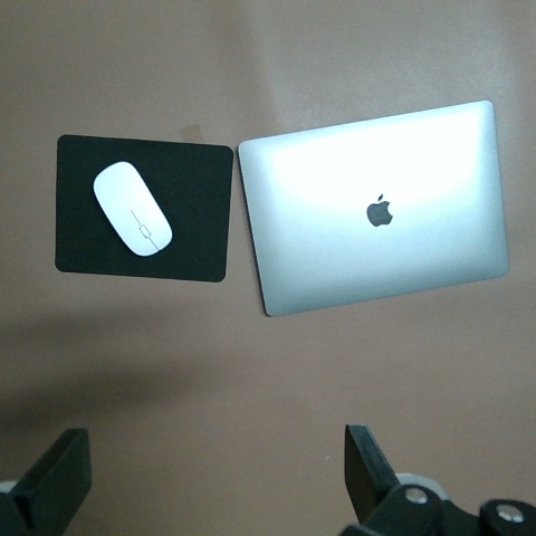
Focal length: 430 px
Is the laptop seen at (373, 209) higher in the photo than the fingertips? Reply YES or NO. YES
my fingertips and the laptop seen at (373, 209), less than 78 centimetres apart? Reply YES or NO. YES
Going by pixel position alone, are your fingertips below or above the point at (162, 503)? above
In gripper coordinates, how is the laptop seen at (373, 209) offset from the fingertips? right: 16.0 centimetres, up: 10.7 centimetres, forward: 36.0 centimetres
